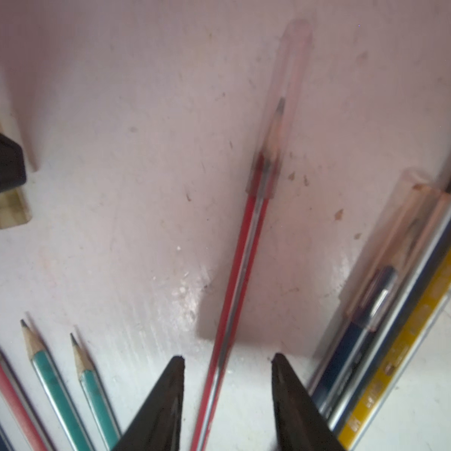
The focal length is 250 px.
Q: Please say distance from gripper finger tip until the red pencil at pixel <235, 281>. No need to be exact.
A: roughly 3 centimetres
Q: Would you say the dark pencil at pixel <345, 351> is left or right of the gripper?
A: right
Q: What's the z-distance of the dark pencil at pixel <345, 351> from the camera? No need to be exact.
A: roughly 9 centimetres
